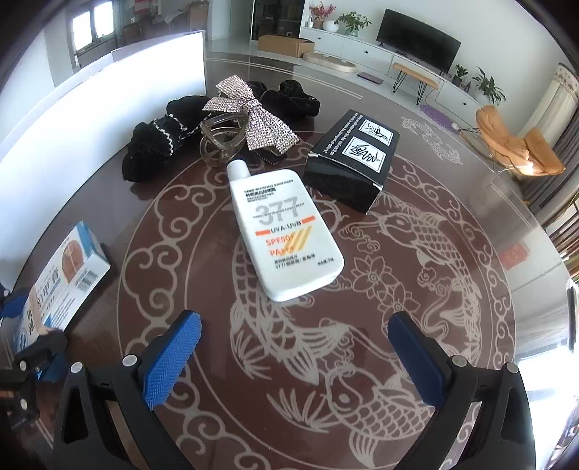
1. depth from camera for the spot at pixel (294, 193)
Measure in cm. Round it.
Around 14 cm
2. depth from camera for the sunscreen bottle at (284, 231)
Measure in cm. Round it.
Around 13 cm
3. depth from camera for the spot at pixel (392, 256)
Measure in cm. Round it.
Around 15 cm
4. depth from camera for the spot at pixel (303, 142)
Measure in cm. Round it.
Around 20 cm
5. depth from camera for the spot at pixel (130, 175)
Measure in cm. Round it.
Around 14 cm
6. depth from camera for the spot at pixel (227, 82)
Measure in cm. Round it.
Around 14 cm
